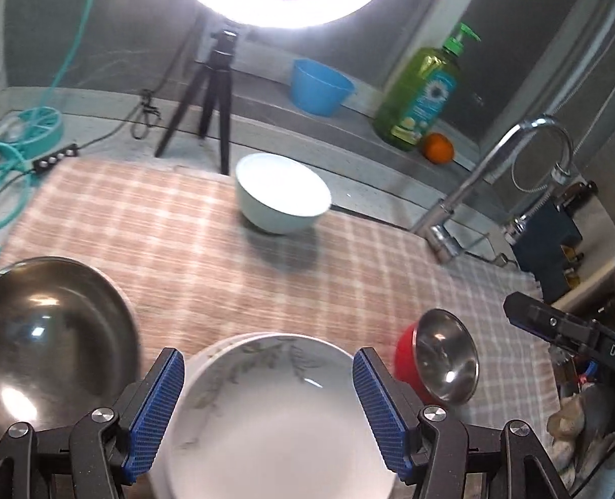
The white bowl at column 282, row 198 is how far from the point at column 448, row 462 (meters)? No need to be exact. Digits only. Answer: 0.29
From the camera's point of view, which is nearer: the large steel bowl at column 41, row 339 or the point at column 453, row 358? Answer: large steel bowl at column 41, row 339
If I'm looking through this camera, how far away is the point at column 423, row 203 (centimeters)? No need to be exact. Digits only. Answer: 64
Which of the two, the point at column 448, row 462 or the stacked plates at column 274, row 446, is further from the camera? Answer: stacked plates at column 274, row 446
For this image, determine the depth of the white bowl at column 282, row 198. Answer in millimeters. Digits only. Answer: 323
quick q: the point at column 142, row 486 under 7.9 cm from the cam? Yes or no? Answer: no
